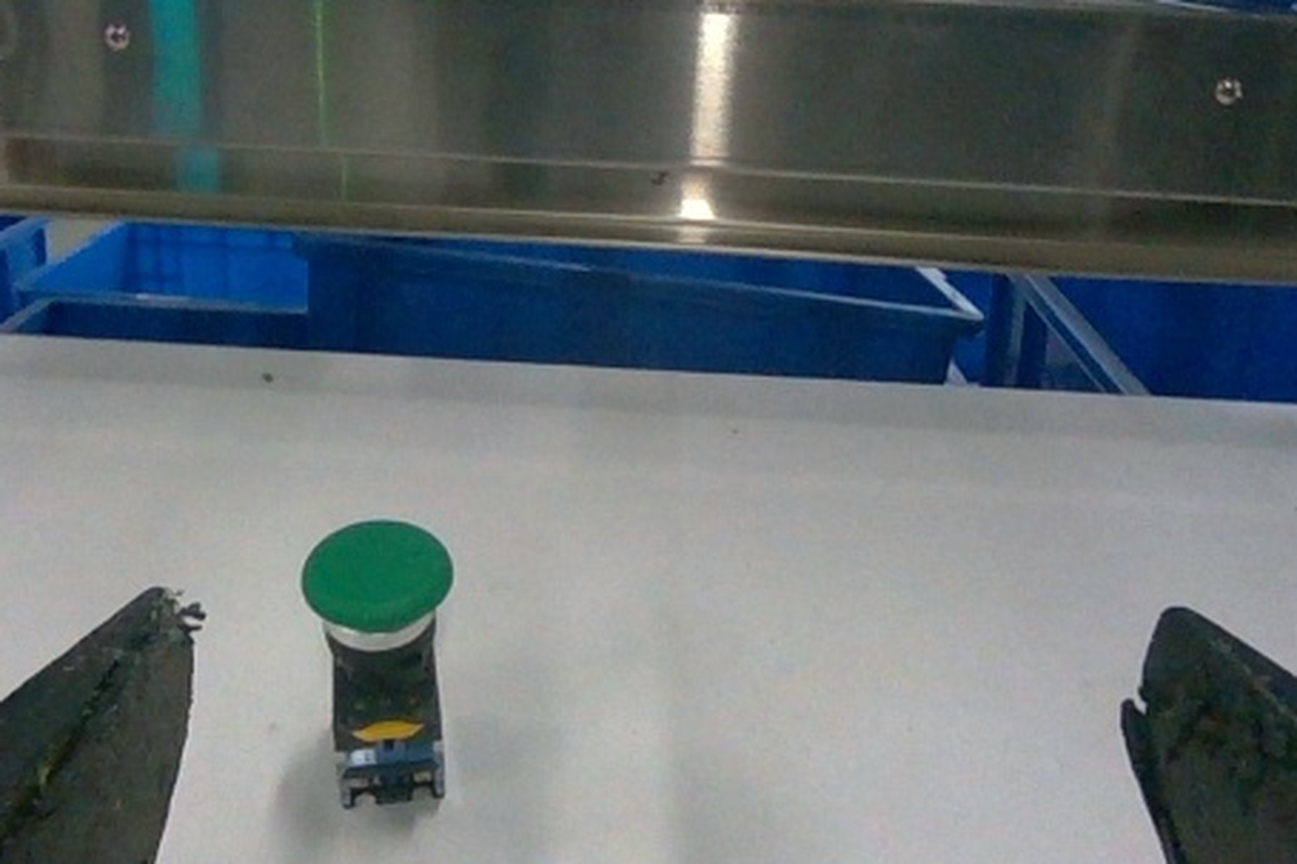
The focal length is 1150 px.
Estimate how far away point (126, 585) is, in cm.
39.0
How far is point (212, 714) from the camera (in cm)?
34.2
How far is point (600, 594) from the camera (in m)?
0.397
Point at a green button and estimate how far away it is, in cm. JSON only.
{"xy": [380, 665], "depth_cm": 28.6}
